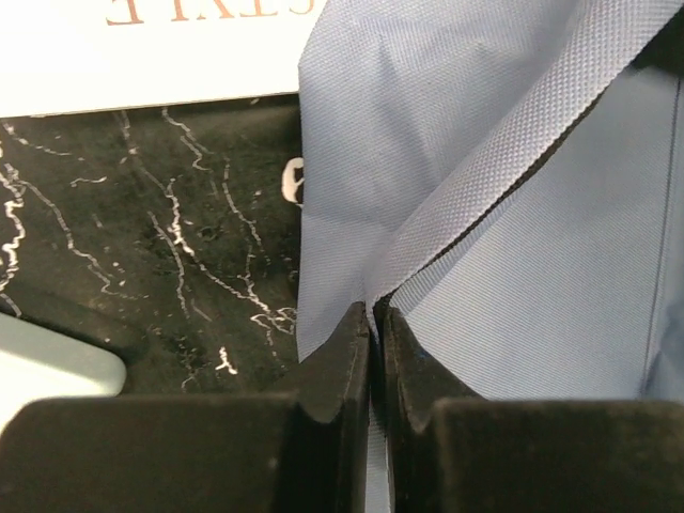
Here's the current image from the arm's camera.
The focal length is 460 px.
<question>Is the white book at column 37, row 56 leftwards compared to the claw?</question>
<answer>yes</answer>
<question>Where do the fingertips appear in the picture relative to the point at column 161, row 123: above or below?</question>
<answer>below</answer>
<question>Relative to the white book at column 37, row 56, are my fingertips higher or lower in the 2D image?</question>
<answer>lower</answer>
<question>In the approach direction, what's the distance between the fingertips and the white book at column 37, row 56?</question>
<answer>around 2.1 inches</answer>
